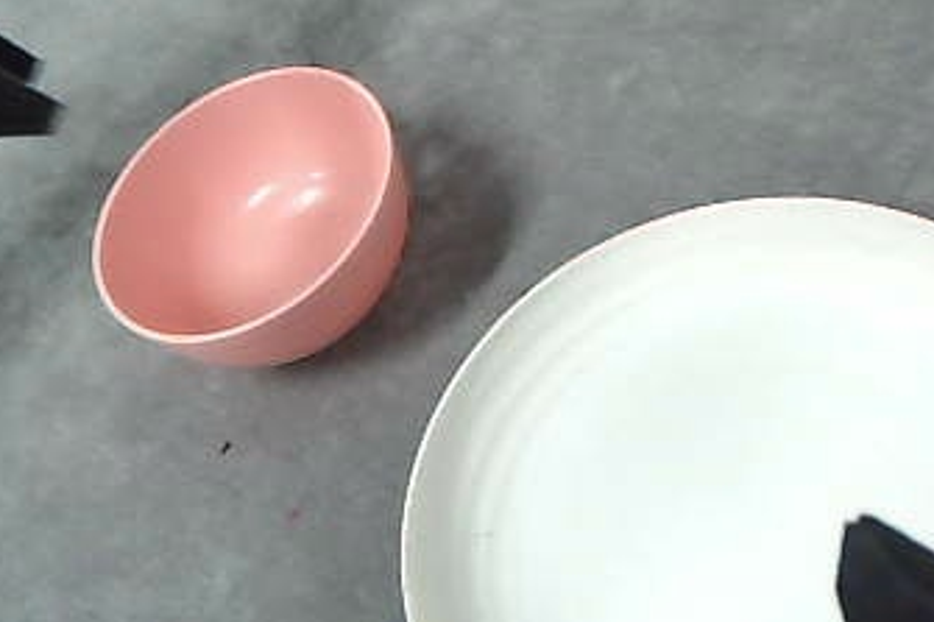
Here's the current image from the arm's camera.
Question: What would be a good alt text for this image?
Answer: A pink bowl and a large white plate seen from above, between two black gripper tips.

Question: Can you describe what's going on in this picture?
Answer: An empty pink bowl sits at the upper left on a mottled grey surface, and part of a large, round white plate fills the lower right. Dark gripper tips poke in from the left and right edges of the view. Nothing appears to be held at the moment.

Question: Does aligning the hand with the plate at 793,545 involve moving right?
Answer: Yes

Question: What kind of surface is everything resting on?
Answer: It's a mottled grey surface with a couple of tiny dark and reddish specks on it.

